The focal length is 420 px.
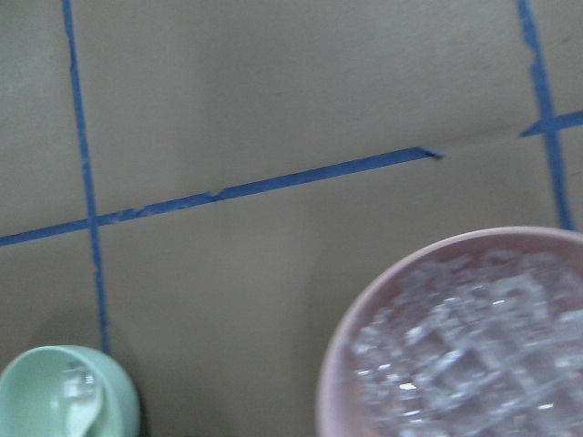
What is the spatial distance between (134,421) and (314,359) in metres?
0.160

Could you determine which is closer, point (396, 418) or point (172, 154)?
point (396, 418)

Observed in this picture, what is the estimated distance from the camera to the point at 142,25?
402mm

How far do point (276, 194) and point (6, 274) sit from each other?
1.002ft

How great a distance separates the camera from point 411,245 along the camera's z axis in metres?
0.328

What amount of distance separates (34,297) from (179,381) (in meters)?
0.181

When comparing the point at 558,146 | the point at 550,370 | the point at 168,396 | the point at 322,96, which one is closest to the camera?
the point at 550,370

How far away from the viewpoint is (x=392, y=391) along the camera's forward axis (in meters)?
0.275

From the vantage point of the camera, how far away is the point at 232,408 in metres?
0.364

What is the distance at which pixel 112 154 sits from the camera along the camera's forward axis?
0.406 m

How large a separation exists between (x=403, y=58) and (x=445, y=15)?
4.4 cm

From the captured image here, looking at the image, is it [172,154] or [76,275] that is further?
[76,275]

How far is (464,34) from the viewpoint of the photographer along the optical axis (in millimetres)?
322

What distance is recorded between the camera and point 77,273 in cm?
41.3

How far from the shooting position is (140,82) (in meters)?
0.400

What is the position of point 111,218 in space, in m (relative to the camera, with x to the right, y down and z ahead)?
(-0.173, 0.002, 0.404)

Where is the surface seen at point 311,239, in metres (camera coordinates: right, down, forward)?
(0.015, 0.019, 0.350)

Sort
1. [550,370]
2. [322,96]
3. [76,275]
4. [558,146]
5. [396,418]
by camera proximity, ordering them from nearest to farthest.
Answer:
[550,370] < [396,418] < [558,146] < [322,96] < [76,275]

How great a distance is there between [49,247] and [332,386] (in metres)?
0.324

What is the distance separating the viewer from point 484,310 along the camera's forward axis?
0.858 ft

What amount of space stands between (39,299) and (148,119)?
21.5 cm

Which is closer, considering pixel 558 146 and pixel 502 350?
pixel 502 350

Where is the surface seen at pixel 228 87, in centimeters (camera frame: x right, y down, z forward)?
(-5.7, -11.5, 37.5)
